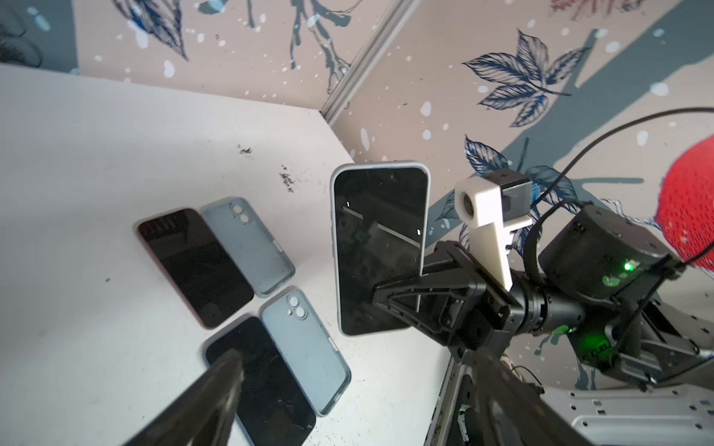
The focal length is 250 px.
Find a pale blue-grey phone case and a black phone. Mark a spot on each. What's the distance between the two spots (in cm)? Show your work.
Pale blue-grey phone case: at (303, 341), depth ≈ 35.4 cm
Black phone: at (206, 276), depth ≈ 31.3 cm
Difference in the image plane ≈ 14.7 cm
Depth difference = 35.4 − 31.3 = 4.1 cm
Total distance = √(difference in the image plane² + depth difference²) = √(14.7² + 4.1²) = 15.3 cm
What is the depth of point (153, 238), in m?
0.296
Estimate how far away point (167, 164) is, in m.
0.368
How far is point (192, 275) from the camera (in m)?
0.303
